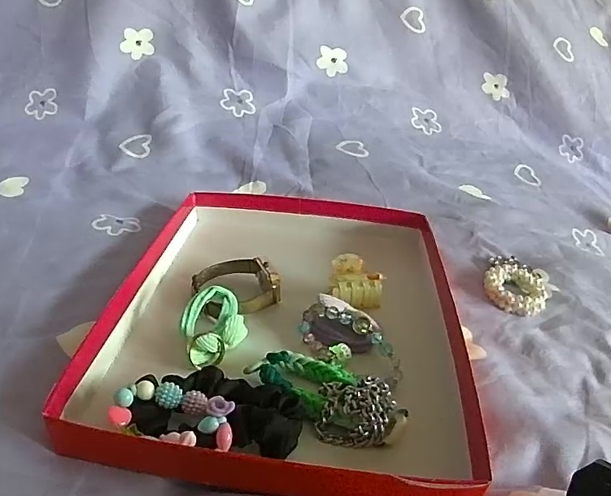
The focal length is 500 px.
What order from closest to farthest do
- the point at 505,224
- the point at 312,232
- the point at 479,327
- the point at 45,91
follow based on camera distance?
the point at 479,327
the point at 312,232
the point at 505,224
the point at 45,91

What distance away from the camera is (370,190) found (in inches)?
20.36

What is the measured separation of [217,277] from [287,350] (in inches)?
4.40

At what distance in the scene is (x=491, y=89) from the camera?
675 millimetres

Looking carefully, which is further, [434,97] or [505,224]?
[434,97]

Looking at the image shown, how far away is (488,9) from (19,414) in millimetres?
755

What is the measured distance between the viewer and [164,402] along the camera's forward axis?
0.22 metres

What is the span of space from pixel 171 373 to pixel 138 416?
0.175 ft

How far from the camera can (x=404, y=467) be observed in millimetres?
230

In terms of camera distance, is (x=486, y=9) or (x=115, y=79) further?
(x=486, y=9)

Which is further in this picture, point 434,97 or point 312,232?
point 434,97

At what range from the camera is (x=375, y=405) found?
0.24 meters

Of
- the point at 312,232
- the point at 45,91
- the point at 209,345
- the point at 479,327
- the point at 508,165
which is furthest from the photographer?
the point at 508,165

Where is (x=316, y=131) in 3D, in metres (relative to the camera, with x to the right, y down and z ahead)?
(0.018, -0.140, 0.597)

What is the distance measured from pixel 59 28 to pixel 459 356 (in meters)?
0.56

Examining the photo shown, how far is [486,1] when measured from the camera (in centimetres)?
64.8

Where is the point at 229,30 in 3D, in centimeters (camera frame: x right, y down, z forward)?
(-7.5, -27.1, 57.9)

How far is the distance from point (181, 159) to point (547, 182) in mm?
466

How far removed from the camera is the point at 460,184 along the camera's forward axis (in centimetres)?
55.5

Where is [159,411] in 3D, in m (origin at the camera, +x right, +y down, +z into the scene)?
(-0.068, 0.078, 0.222)

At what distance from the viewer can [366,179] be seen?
20.86 inches

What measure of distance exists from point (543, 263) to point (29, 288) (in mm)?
442

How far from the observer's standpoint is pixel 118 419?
21.0 cm
